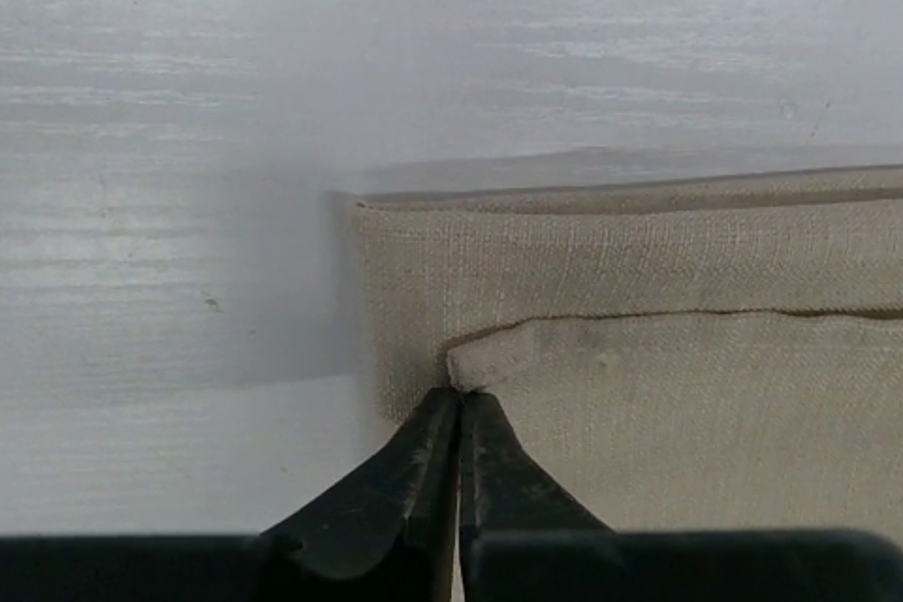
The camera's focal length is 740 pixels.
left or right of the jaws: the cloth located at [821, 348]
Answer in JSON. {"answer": "right"}
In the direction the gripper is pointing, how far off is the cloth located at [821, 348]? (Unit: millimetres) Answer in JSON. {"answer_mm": 17}
